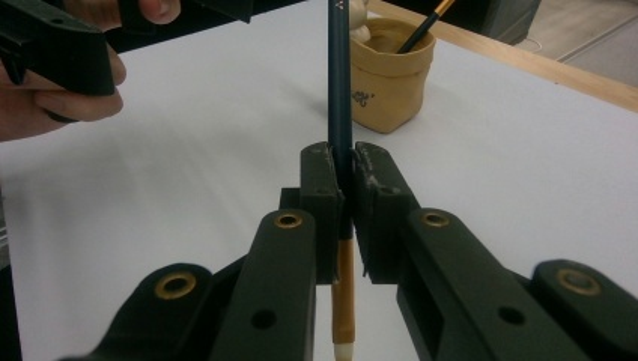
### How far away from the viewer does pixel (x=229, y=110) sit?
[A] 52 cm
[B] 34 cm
[B]

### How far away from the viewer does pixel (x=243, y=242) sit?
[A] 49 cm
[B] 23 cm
[B]

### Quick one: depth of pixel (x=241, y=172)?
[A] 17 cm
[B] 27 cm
[B]

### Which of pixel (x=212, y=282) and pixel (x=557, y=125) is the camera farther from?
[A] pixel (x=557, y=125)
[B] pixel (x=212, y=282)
[A]

